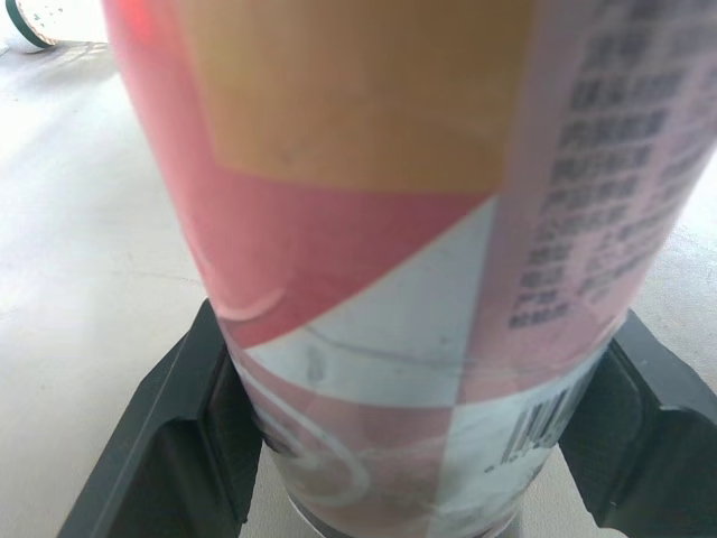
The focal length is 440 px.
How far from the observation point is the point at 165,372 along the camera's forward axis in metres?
0.06

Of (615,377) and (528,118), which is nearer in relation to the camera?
(528,118)

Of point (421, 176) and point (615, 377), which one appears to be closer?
point (421, 176)

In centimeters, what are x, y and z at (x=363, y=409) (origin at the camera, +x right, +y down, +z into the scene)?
(0.0, 1.7, 5.3)

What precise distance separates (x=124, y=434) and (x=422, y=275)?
0.143ft

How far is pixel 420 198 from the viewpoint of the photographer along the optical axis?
41 mm

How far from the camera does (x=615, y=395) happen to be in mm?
61

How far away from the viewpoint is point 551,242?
0.05m

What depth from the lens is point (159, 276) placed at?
0.13m

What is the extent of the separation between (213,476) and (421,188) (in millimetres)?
50

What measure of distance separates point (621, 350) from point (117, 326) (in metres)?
0.12

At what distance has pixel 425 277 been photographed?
0.05m

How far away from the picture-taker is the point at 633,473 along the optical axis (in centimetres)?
6.0

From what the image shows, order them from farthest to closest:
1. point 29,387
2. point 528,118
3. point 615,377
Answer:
point 29,387 > point 615,377 > point 528,118

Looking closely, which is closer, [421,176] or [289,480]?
[421,176]

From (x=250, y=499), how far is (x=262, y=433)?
1.1cm

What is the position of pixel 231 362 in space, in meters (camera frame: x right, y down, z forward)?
(-0.018, 0.014, 0.063)

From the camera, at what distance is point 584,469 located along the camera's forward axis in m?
0.07

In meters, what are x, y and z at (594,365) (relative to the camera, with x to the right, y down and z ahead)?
(0.033, 0.014, 0.062)

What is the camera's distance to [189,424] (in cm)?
5.7

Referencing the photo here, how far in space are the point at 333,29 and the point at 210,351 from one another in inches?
1.83

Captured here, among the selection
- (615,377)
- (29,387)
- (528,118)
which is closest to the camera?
(528,118)
